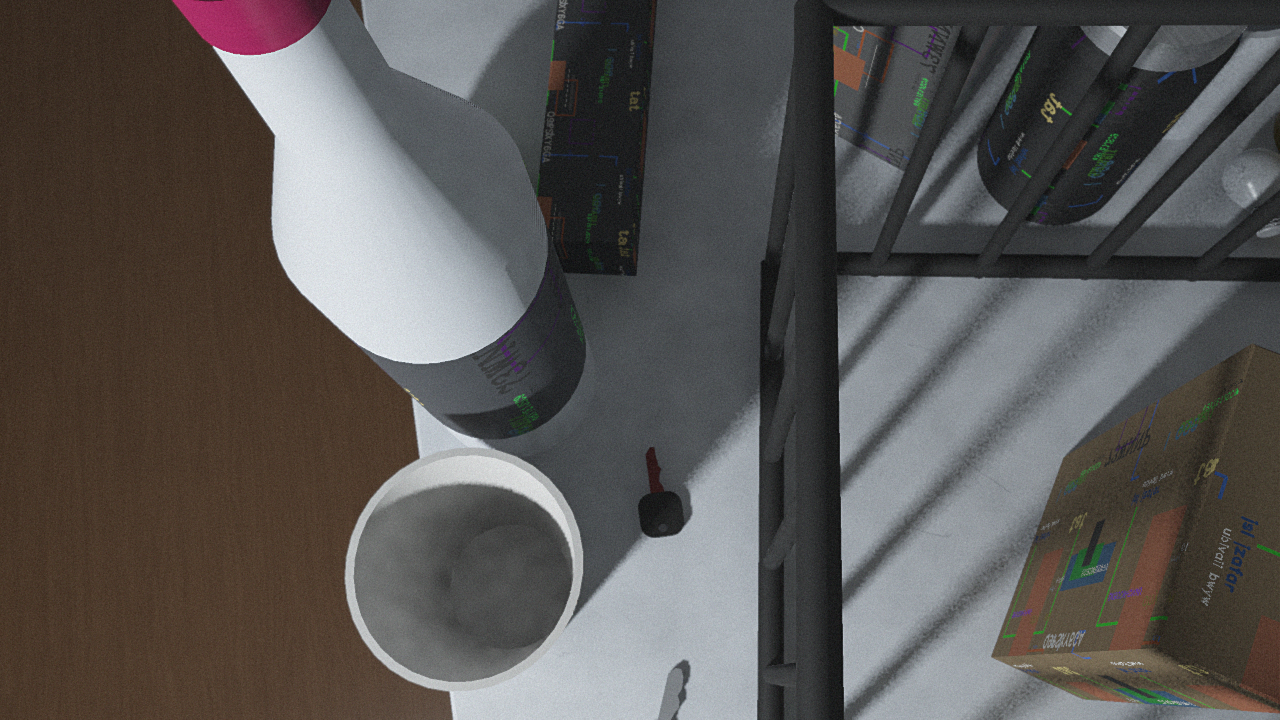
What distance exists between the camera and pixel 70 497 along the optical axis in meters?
1.16

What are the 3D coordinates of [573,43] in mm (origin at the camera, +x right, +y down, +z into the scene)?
(-31, -148, 483)

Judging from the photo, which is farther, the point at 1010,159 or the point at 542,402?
the point at 1010,159

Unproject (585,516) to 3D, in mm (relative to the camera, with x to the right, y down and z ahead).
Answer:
(-24, 69, 457)

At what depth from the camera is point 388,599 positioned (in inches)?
15.14

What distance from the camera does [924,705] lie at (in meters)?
0.42

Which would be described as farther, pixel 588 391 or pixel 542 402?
pixel 588 391

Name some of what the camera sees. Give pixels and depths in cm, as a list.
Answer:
- box (1164, 553): 29.2 cm
- bulb (1254, 182): 45.9 cm

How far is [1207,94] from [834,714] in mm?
359

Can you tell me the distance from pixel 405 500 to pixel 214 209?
997mm

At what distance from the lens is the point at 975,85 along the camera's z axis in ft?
1.66

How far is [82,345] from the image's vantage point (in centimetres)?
121.0

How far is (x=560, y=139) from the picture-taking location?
0.47 meters

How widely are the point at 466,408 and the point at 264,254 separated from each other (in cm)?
94.6

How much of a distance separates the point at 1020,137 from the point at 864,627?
0.22 m

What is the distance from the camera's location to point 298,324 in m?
1.20

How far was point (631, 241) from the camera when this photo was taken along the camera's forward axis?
0.45 meters

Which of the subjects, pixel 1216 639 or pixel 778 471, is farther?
pixel 778 471
